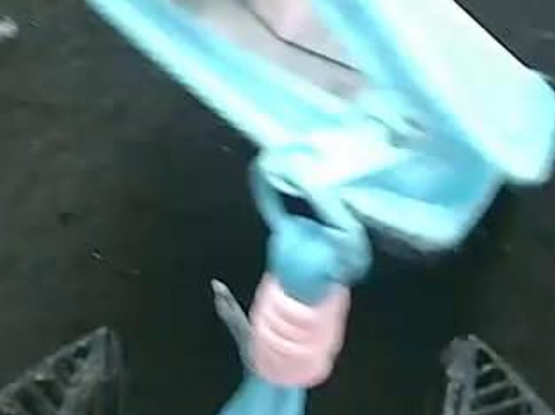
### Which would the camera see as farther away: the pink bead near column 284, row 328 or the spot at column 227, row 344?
That would be the spot at column 227, row 344.

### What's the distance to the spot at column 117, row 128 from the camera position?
Its depth is about 25.6cm.

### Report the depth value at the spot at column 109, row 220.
Depth: 24.2cm.

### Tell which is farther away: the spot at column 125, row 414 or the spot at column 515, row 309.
It would be the spot at column 515, row 309.

